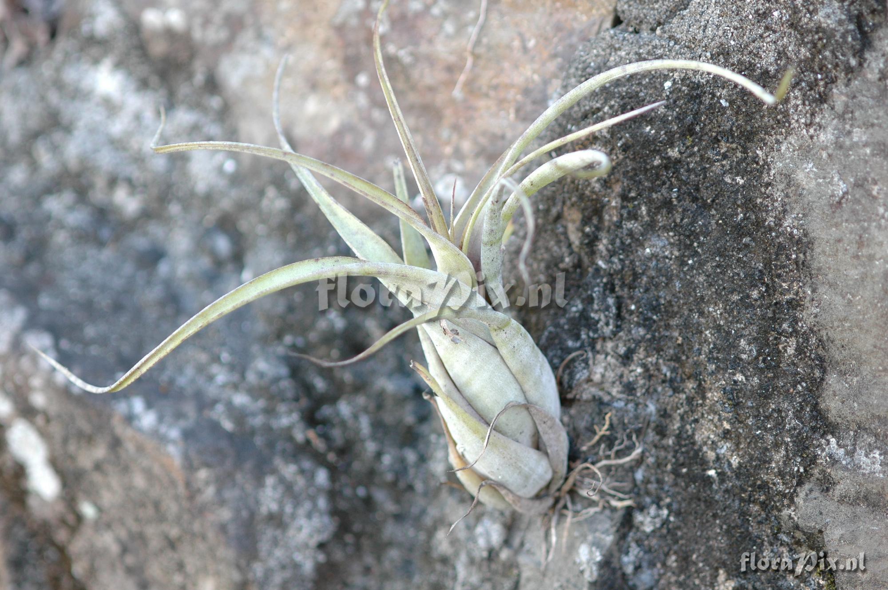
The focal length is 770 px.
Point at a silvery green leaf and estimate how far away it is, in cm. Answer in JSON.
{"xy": [332, 206], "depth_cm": 16.5}
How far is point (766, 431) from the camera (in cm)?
16.7
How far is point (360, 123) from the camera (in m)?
0.228
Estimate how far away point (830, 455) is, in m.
0.161
